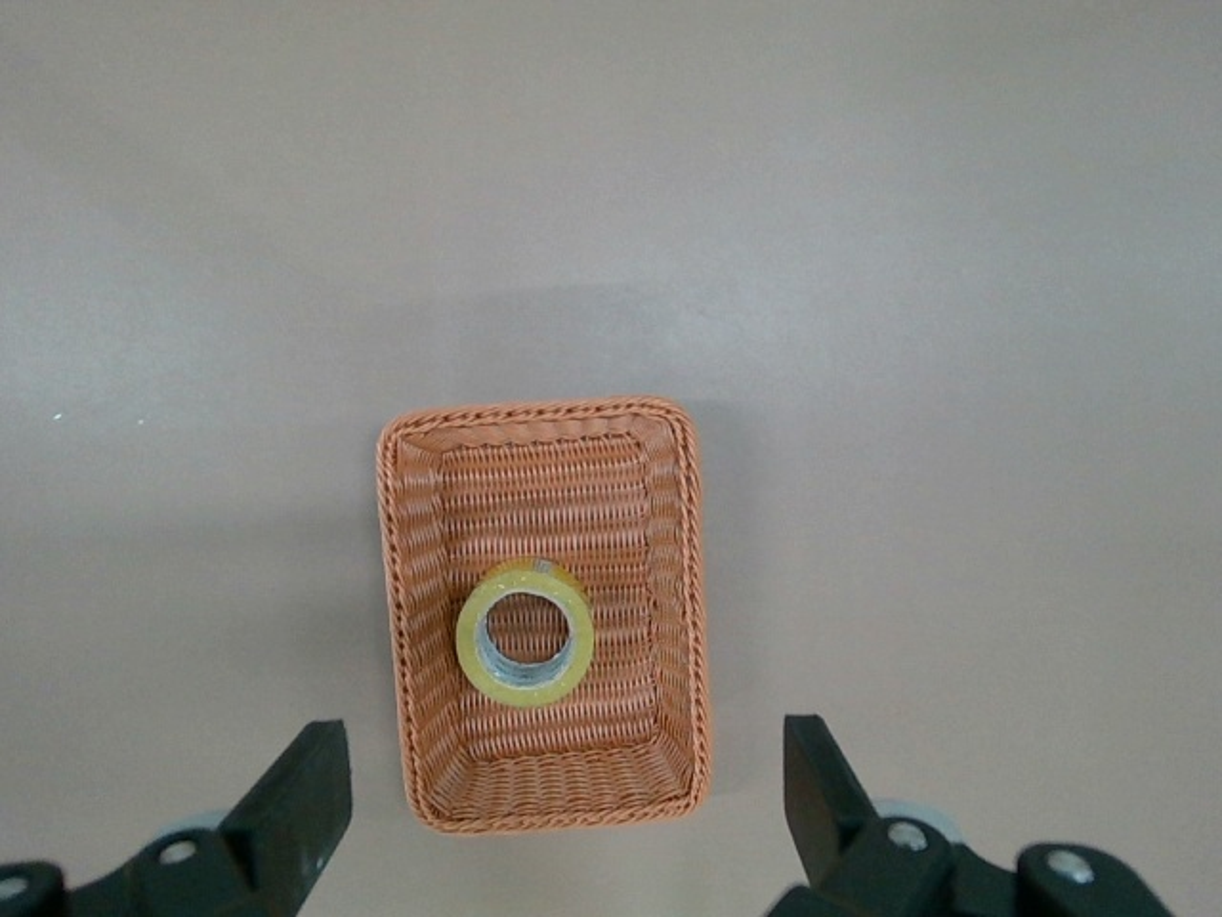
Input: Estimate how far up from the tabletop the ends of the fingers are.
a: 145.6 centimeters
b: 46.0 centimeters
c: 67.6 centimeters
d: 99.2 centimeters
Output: b
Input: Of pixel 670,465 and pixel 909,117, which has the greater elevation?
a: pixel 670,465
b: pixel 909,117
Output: a
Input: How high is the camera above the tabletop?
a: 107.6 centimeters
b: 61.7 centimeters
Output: b
